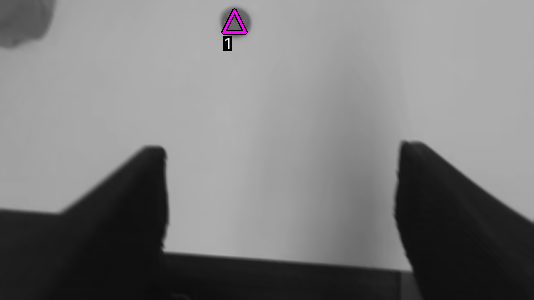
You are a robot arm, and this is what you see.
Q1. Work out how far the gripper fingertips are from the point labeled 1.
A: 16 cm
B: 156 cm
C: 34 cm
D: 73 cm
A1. C

